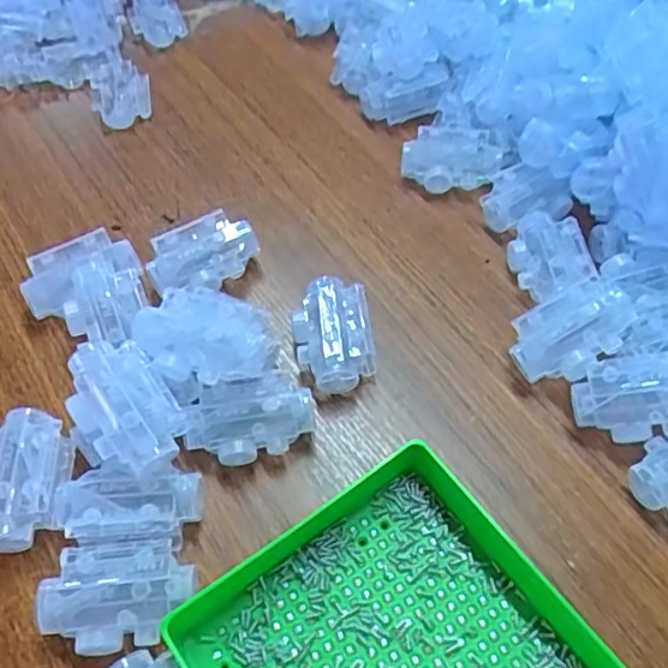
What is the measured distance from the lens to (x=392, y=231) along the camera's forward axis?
0.467 m

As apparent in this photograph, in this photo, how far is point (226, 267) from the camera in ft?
1.404

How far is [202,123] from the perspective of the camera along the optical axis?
1.707ft

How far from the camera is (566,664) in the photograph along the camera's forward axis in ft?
0.994

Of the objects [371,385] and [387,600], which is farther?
[371,385]

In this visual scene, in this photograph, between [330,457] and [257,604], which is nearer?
[257,604]

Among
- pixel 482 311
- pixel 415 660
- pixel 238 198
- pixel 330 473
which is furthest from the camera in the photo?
pixel 238 198

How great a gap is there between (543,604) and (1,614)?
0.847 ft

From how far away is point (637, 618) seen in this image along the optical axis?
32.8 cm

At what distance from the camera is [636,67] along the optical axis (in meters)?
0.412

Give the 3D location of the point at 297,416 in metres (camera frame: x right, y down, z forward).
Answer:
(-0.020, 0.044, 0.362)

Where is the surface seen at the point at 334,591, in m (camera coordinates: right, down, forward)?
(0.000, 0.122, 0.321)

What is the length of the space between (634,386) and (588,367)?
0.083 ft

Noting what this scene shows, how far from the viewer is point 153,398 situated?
33.5 centimetres

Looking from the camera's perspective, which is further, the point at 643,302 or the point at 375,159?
the point at 375,159

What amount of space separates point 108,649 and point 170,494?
0.072 metres

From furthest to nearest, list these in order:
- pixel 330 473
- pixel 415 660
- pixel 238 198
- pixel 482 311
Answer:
1. pixel 238 198
2. pixel 482 311
3. pixel 330 473
4. pixel 415 660

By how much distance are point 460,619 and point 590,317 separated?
178 millimetres

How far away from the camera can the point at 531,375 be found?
0.389 meters

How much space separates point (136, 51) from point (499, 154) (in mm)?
318

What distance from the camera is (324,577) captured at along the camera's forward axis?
324mm

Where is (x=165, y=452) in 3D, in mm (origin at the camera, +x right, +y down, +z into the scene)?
(-82, 57, 327)

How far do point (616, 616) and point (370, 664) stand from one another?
12.4 cm
